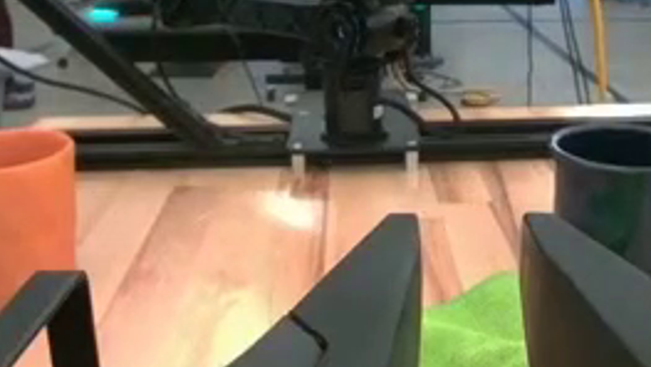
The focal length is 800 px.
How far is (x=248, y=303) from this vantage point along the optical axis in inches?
21.01

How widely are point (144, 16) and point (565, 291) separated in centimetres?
120.2

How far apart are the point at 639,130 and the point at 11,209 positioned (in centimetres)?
42.4

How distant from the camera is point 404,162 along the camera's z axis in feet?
2.494

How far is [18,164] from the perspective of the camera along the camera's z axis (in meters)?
0.555

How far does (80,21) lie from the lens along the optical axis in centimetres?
74.1

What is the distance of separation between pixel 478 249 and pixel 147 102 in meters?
0.350

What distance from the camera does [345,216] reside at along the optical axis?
653mm

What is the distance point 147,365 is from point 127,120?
430 mm

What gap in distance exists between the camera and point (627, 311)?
7.6 centimetres

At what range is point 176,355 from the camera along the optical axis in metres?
0.480

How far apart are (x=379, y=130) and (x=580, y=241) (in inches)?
27.11

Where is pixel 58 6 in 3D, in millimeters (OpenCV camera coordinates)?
(-238, -160, 733)

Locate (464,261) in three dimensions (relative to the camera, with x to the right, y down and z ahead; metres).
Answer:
(0.100, 0.055, 0.574)

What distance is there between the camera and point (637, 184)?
1.598ft

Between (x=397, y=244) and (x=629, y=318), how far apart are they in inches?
1.15

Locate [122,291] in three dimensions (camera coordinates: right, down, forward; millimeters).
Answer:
(-133, 70, 556)

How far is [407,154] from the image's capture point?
0.751 m
